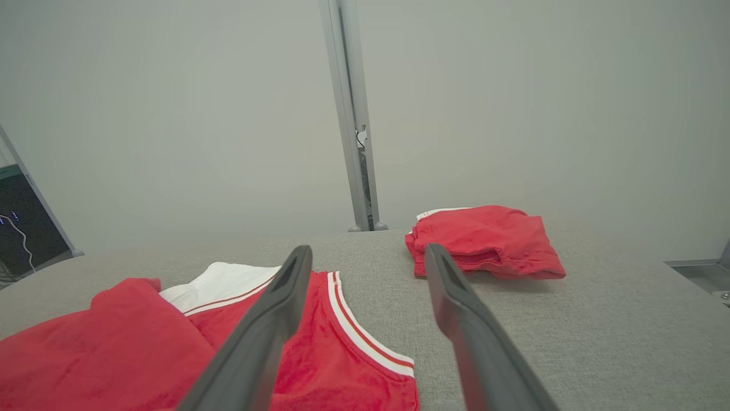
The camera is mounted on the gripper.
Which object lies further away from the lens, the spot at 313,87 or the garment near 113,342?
spot at 313,87
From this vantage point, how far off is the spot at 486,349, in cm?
6.6
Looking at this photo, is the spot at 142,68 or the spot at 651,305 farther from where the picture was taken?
spot at 142,68
